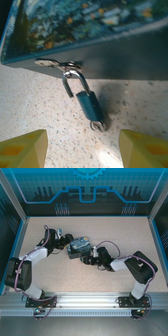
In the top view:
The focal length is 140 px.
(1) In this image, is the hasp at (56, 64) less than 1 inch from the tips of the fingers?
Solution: No
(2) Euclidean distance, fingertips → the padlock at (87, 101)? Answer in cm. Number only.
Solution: 2.8
